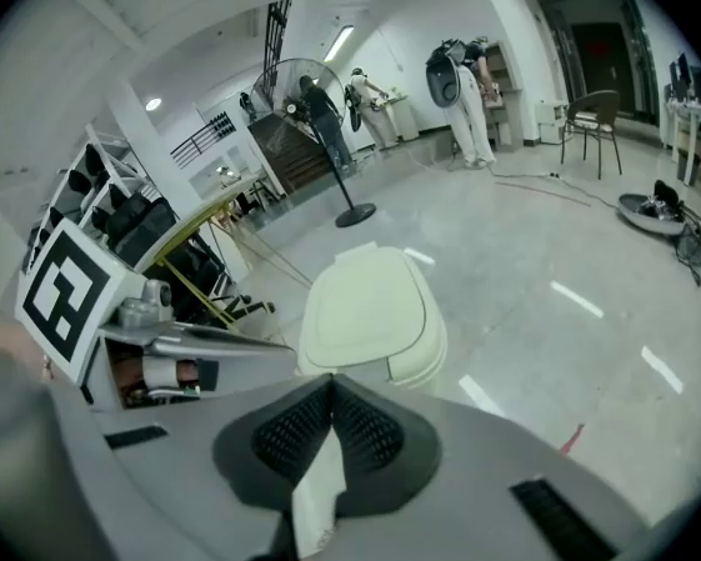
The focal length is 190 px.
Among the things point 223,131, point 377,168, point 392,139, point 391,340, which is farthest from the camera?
point 223,131

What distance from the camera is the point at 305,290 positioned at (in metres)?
1.157

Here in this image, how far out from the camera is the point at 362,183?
198.9 cm

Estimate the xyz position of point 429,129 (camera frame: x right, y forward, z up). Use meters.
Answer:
(1.406, 2.654, 2.624)

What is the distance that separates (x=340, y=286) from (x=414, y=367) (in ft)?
0.652

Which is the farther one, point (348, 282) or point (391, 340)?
point (348, 282)

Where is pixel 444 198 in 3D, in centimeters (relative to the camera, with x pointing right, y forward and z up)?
(73.7, 133.2, 64.1)

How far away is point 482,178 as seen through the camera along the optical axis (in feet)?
4.386

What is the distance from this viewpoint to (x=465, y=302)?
65.1 cm

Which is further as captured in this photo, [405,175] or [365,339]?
[405,175]

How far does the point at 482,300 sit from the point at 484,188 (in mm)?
1121

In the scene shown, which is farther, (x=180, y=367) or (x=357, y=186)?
(x=357, y=186)

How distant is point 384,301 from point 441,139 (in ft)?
9.500

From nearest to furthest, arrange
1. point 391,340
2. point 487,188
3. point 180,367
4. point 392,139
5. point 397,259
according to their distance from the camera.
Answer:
point 180,367
point 391,340
point 397,259
point 487,188
point 392,139

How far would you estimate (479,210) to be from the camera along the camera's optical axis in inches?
40.62

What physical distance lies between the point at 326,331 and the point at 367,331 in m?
0.067

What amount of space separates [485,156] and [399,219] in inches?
47.84

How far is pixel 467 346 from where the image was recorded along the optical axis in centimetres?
53.4

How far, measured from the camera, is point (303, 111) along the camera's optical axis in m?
1.083

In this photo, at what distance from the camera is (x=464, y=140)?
1.434m

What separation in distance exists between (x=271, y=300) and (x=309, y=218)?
106.9cm

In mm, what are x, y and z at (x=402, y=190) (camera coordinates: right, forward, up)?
(543, 1794, 917)

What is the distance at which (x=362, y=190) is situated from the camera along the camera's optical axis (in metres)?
2.024
